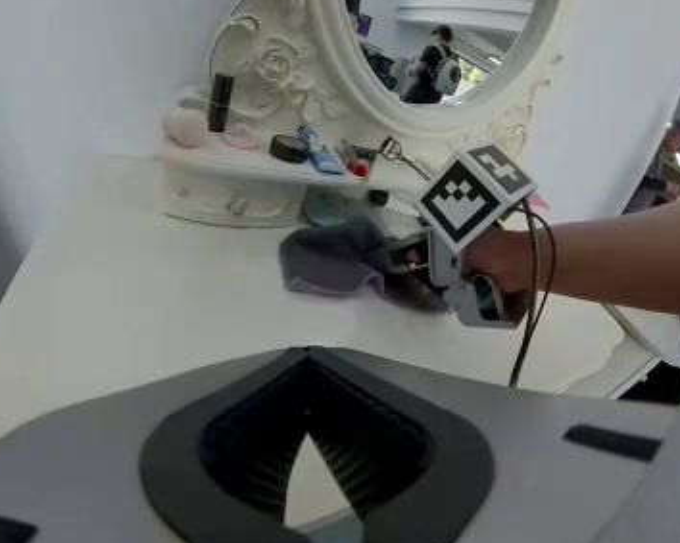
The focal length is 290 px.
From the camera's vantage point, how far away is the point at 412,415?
73 mm

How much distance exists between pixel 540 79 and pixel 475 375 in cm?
57.7

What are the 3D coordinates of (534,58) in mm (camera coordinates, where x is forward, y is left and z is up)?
(416, -395, 387)

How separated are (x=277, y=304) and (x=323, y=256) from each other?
0.275 feet

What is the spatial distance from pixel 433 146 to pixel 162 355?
1.730 ft

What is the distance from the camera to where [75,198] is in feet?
0.860

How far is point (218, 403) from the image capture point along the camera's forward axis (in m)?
0.073

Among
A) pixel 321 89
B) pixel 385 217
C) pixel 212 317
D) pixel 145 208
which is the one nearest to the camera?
pixel 212 317

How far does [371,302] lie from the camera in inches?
13.53

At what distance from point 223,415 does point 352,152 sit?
1.274 feet

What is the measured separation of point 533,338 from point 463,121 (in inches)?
15.01

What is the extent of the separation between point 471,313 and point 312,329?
0.520 ft

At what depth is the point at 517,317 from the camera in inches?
10.74

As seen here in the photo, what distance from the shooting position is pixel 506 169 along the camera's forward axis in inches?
8.93

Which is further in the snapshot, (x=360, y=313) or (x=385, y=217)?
(x=385, y=217)

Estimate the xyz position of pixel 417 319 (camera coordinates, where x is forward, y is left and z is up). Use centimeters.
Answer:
(35.1, -9.3, -5.9)

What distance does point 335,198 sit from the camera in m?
0.471

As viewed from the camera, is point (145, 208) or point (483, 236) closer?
point (483, 236)

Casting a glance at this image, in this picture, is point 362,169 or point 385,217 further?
point 385,217

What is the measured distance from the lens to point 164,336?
0.712 feet

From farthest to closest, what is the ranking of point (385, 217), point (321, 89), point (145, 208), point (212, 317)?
1. point (385, 217)
2. point (321, 89)
3. point (145, 208)
4. point (212, 317)

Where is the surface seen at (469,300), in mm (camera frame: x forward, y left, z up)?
(283, -128, -31)

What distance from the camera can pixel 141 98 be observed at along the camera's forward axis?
30.3 centimetres
